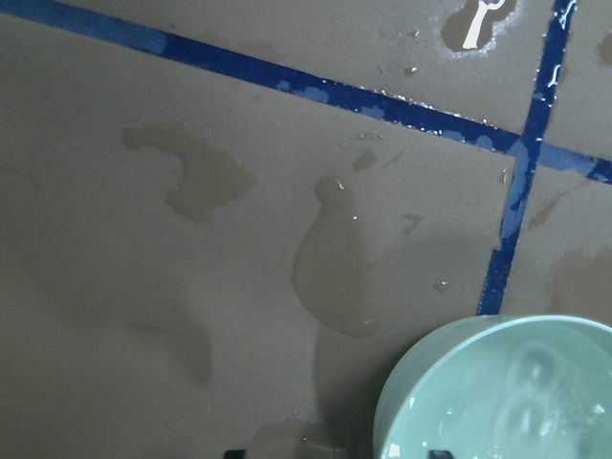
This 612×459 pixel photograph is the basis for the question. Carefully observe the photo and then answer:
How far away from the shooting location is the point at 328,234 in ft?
0.61

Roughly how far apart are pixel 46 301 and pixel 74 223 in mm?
33

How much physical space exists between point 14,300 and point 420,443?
0.17 metres

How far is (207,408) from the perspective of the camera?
0.18m

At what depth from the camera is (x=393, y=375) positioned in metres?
0.18

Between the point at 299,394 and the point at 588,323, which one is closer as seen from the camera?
the point at 588,323

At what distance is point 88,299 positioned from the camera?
17.6cm

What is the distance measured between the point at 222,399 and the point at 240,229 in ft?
0.23

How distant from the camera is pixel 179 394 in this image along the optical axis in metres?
0.18

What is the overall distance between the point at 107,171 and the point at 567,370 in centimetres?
20.4

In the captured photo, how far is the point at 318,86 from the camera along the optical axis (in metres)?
0.18

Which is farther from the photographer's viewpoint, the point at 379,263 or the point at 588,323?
the point at 379,263

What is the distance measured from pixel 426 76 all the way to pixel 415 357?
11.5 cm

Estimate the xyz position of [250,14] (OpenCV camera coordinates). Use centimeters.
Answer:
(-2.2, -8.6, 17.6)

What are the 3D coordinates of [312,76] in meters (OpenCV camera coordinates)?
(0.002, -0.063, 0.181)

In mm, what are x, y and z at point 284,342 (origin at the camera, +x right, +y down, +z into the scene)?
(-9, 46, 186)

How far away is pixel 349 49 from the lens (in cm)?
18.2

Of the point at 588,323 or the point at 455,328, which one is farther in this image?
the point at 455,328

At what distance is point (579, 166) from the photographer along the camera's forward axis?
0.20 metres

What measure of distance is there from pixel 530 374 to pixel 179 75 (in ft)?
0.62

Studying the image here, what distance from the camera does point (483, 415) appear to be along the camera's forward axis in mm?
190
